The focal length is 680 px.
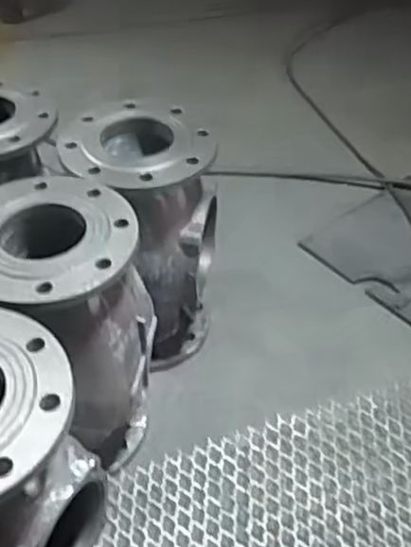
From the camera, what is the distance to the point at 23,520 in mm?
634

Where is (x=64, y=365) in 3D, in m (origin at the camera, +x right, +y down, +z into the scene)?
(-0.130, 0.085, 0.629)

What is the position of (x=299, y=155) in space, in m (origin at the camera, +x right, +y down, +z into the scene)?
(0.212, -0.266, 1.534)

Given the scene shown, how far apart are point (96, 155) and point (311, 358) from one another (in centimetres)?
47.7

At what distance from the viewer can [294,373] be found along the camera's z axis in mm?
1079

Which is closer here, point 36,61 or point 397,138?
point 397,138

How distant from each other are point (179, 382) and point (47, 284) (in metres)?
0.420

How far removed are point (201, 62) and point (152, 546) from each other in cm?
144.5

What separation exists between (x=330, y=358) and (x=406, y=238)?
14.72 inches

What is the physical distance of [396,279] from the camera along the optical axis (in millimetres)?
1260

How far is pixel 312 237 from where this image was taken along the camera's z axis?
1368mm

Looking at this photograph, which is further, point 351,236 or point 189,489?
point 351,236

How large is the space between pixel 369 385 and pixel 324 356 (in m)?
0.089

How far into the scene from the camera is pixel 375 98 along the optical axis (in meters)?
1.734

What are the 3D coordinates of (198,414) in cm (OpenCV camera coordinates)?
(-1.1, 20.6, 101.8)

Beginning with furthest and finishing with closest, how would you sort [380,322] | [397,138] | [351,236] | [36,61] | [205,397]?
[36,61] → [397,138] → [351,236] → [380,322] → [205,397]

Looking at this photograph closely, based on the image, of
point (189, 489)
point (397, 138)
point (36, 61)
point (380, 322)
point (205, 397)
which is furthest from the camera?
point (36, 61)

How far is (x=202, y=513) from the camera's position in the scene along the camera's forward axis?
2.981 feet

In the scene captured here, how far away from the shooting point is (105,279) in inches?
28.73

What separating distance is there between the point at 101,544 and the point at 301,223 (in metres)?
0.745

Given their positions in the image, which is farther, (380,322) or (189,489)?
(380,322)

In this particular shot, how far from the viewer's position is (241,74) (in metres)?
1.846

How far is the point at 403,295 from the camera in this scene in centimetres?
123.5
